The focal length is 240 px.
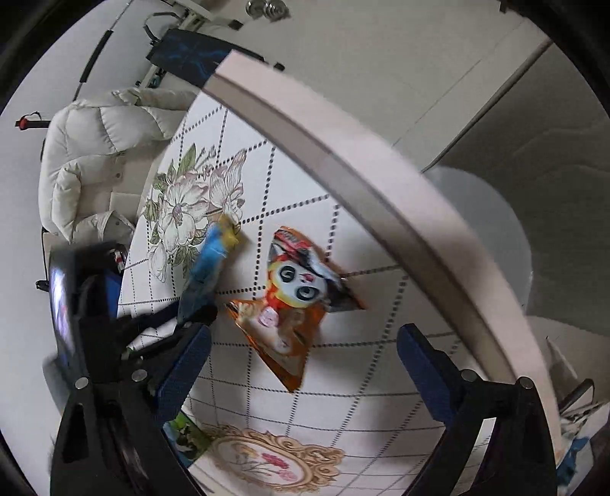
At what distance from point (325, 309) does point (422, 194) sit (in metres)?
0.104

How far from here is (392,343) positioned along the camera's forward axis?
0.158m

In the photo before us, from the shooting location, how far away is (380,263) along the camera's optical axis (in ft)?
0.497

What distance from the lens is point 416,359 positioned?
0.085m

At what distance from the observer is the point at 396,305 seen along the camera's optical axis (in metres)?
0.153

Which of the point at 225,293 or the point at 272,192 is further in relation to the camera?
the point at 225,293

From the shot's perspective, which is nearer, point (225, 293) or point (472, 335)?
point (472, 335)

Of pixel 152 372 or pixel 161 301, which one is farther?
pixel 161 301

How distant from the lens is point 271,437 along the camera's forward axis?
0.795 ft

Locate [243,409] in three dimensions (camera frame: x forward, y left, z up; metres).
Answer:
(0.247, 0.074, -0.191)

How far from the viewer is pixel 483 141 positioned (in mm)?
230

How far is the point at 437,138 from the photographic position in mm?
635

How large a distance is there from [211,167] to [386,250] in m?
0.161

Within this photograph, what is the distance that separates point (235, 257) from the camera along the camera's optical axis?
7.71 inches

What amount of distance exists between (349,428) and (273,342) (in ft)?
0.461

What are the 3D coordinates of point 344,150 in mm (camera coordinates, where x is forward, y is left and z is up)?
(144, -29, 72)

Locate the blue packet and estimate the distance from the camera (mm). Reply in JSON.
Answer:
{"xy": [209, 263], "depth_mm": 184}

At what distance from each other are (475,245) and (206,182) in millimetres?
219
